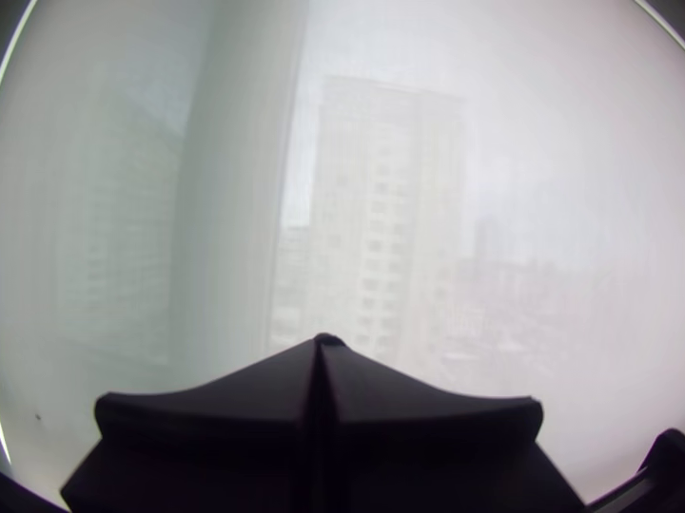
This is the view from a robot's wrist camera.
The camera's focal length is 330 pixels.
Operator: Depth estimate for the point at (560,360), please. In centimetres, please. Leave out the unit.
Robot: 36.5
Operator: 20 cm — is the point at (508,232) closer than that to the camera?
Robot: Nope
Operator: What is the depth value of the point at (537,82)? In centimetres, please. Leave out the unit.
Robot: 34.0
